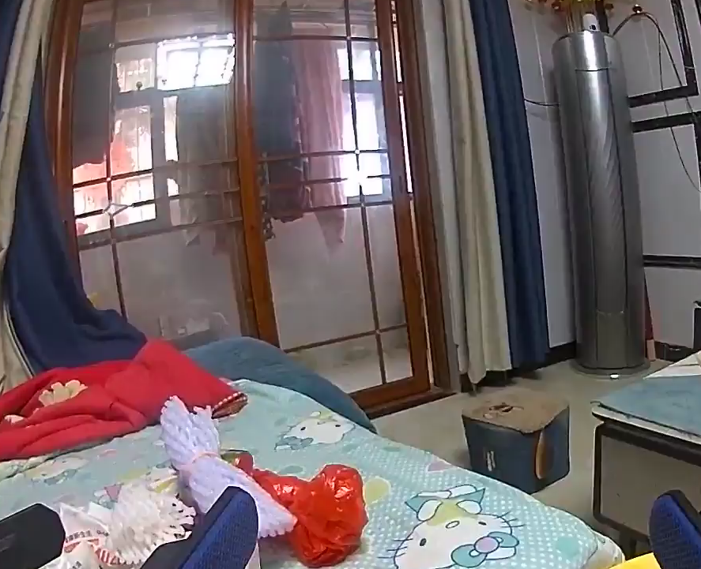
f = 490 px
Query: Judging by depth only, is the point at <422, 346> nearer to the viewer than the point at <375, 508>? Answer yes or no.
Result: No.
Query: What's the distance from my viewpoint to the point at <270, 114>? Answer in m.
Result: Approximately 2.07 metres.
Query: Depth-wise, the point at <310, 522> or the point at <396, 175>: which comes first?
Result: The point at <310, 522>.
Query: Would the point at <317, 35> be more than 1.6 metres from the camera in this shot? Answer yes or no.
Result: Yes.
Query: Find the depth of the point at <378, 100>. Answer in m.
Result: Approximately 2.27 metres.
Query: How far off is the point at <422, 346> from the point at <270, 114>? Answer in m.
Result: Approximately 1.32 metres.
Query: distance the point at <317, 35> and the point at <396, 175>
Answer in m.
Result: Approximately 0.82 metres.
